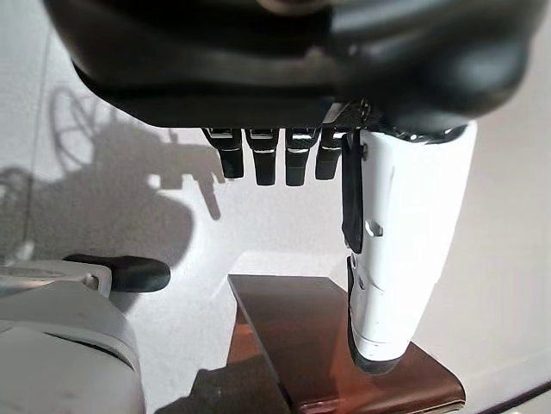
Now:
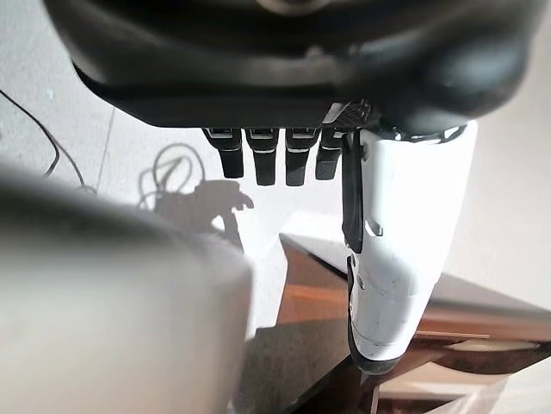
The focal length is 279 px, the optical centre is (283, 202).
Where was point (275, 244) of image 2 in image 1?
[223, 285]
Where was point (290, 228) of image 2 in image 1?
[240, 268]
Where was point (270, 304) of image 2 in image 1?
[221, 346]
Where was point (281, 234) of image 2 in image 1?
[230, 275]
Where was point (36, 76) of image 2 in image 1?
out of view
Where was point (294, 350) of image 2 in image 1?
[246, 386]
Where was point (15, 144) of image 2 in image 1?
out of view
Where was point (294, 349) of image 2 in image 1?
[247, 385]
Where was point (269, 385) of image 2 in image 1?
out of view
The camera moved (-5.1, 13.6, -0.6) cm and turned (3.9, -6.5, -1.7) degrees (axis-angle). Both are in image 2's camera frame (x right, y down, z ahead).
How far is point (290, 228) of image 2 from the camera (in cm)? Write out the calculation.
Same point in image 1: (240, 268)
Lens distortion: small
With the camera's turn undone = (240, 268) rotated by (-3.9, 6.5, 1.7) degrees = (269, 287)
Disparity in y = 287 - 228 = 59 px
Pixels from centre = 287 - 202 = 85 px
Depth = (focal length * move down - pixels from centre * move ahead) / disparity = (279 * 13.6 - 85 * (-0.6)) / 59 = (3794.4 - (-51)) / 59 = 3845.4 / 59 = 65.2 cm
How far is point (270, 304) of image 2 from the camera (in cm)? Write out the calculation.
Same point in image 1: (221, 346)
Lens distortion: small
With the camera's turn undone = (221, 346) rotated by (-3.9, 6.5, 1.7) degrees = (247, 366)
Disparity in y = 366 - 304 = 62 px
Pixels from centre = 366 - 202 = 164 px
Depth = (focal length * move down - pixels from centre * move ahead) / disparity = (279 * 13.6 - 164 * (-0.6)) / 62 = (3794.4 - (-98.4)) / 62 = 3892.8 / 62 = 62.8 cm
